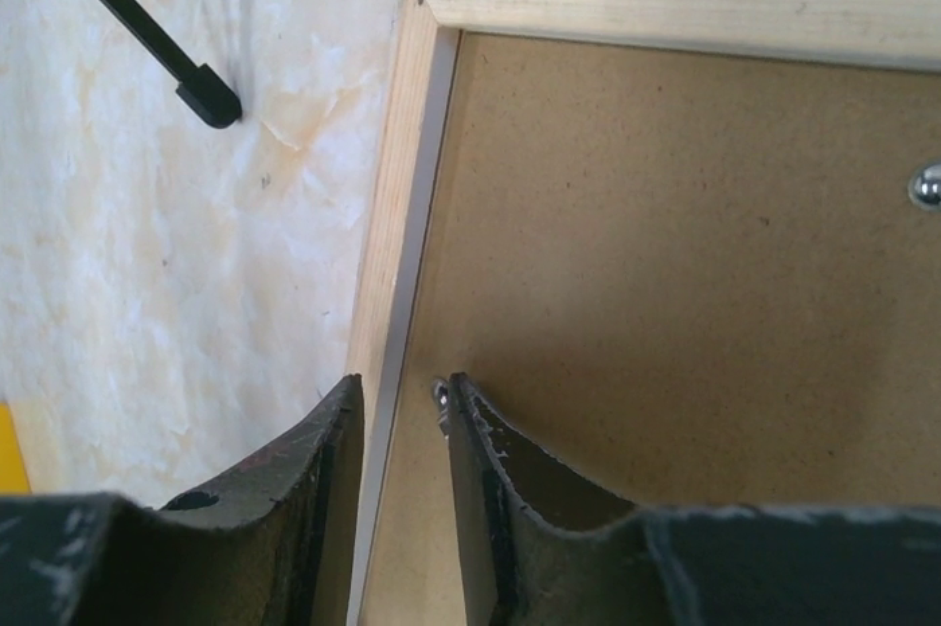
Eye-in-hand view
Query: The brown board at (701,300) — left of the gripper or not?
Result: no
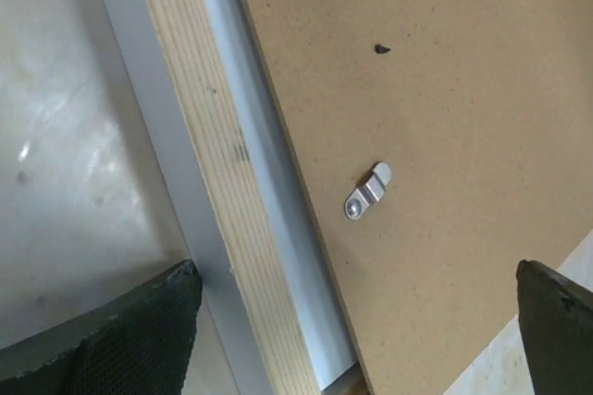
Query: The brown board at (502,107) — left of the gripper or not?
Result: no
